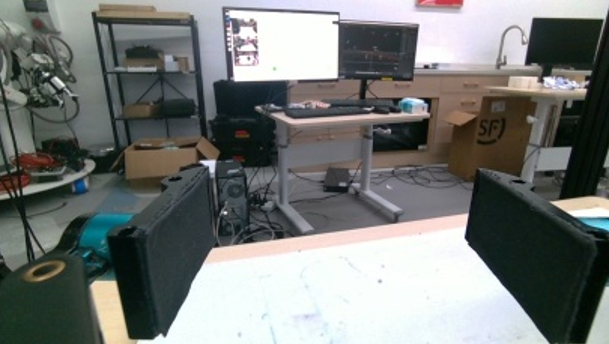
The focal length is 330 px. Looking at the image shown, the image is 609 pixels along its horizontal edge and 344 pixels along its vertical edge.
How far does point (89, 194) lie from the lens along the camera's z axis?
7.381 feet

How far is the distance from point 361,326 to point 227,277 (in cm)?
17.2

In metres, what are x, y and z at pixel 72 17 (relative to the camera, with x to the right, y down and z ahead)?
(-1.837, -1.230, 2.560)

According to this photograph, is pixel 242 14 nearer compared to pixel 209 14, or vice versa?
pixel 242 14

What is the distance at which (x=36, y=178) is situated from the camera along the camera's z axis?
2127 mm

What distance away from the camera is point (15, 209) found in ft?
6.597

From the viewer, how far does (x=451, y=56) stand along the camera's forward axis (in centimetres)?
319.8

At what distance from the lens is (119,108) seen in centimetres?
283.8

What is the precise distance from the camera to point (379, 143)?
9.135ft

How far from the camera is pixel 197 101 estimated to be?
2.947 m

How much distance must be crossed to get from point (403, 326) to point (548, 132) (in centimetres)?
243.9

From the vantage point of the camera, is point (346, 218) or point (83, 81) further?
point (83, 81)

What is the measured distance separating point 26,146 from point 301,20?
2155mm

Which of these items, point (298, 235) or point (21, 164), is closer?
point (298, 235)

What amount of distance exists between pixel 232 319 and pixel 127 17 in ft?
8.881

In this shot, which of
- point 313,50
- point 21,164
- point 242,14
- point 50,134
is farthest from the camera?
point 50,134

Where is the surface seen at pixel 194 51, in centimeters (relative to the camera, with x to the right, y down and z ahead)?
(-87.3, -95.8, 257.7)

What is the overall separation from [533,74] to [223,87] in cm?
265.2

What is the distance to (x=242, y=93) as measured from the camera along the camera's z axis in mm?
2778

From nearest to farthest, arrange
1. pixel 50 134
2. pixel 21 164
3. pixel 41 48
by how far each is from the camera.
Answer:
pixel 21 164, pixel 41 48, pixel 50 134

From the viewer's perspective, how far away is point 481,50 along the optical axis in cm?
322.7

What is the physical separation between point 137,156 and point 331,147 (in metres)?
1.327

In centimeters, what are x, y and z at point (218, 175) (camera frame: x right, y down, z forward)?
(-43.6, 1.5, 166.2)
